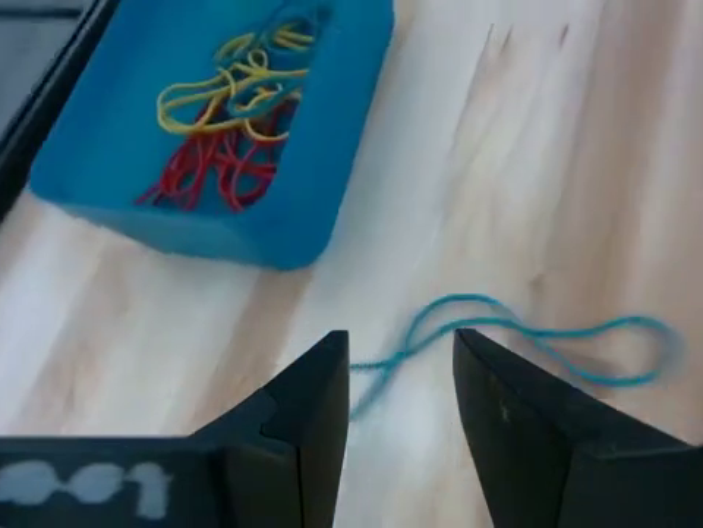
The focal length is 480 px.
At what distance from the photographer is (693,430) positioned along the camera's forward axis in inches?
6.07

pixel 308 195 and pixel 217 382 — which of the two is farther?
pixel 217 382

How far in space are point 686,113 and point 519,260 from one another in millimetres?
96

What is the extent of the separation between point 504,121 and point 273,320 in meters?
0.144

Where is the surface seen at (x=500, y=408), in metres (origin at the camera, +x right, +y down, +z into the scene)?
(0.025, 0.024, 0.079)

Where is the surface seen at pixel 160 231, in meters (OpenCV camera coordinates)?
(-0.082, -0.014, 0.205)

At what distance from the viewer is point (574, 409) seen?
0.067 m

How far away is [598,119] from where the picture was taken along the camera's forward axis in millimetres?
210

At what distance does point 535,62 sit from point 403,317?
0.471ft

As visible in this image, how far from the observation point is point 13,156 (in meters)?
0.314

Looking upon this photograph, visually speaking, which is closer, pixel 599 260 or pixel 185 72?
pixel 599 260

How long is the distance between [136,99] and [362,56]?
0.121 meters

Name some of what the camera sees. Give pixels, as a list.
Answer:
- blue-grey band (547, 333)

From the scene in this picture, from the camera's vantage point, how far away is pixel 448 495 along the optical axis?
0.169m

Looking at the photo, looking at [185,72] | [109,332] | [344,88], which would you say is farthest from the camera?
[185,72]

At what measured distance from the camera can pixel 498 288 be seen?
0.194m

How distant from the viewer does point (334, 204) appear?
224mm

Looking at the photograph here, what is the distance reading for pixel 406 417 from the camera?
0.185 meters
